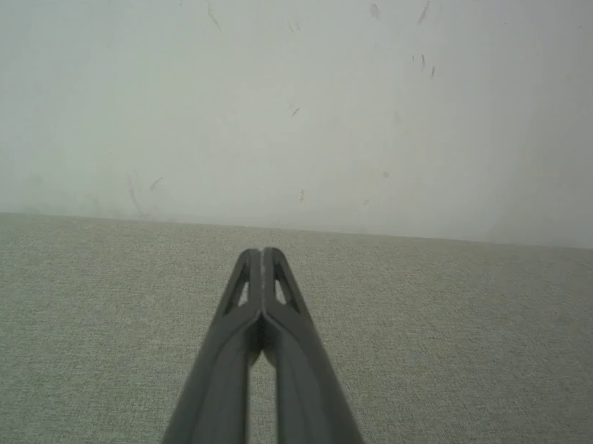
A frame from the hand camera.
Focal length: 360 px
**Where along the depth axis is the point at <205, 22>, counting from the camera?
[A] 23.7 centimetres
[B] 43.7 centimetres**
[B]

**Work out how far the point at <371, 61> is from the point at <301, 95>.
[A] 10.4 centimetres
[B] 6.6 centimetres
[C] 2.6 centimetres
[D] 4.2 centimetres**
[A]

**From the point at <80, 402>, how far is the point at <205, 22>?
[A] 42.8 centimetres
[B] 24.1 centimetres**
[A]

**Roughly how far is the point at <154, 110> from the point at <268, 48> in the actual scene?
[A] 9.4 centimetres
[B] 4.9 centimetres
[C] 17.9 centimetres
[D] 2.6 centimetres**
[C]

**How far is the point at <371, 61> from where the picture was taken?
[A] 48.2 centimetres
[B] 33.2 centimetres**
[A]

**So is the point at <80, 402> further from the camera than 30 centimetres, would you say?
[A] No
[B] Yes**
[A]

